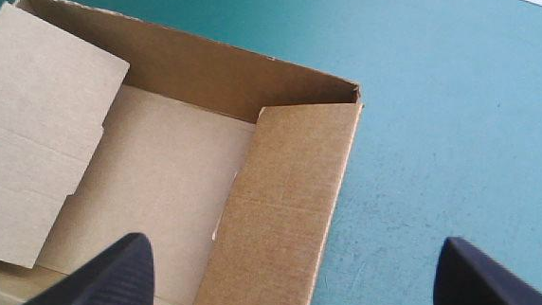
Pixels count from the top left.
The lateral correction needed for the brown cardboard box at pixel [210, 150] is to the left.
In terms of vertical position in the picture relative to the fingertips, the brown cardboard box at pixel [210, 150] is further up.
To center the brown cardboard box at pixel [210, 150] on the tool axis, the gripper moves 0.077 m left and 0.089 m down.
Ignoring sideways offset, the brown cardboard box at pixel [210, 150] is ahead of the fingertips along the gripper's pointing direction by 0.312 m.
